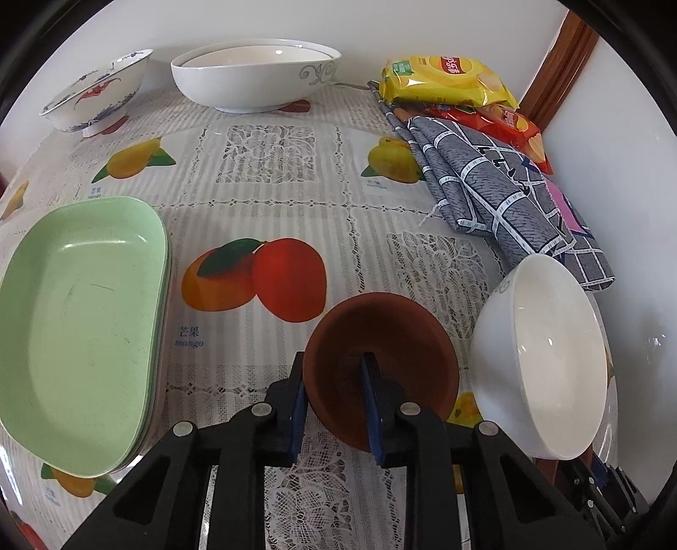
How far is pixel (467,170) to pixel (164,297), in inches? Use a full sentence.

The direct distance between pixel (467,170) and pixel (164,297) works out to 8.3 inches.

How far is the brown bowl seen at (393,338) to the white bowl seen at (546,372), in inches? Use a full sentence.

The direct distance between the brown bowl seen at (393,338) and the white bowl seen at (546,372) works out to 5.5 inches.

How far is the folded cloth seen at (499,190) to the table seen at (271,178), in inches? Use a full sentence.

The direct distance between the folded cloth seen at (499,190) and the table seen at (271,178) works out to 6.6 inches.

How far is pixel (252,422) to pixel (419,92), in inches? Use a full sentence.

The direct distance between pixel (252,422) and pixel (419,92) works out to 14.2 inches.

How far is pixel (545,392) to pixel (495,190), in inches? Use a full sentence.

The direct distance between pixel (545,392) and pixel (495,190) works out to 6.1 inches.

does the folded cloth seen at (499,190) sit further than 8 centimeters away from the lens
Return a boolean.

true

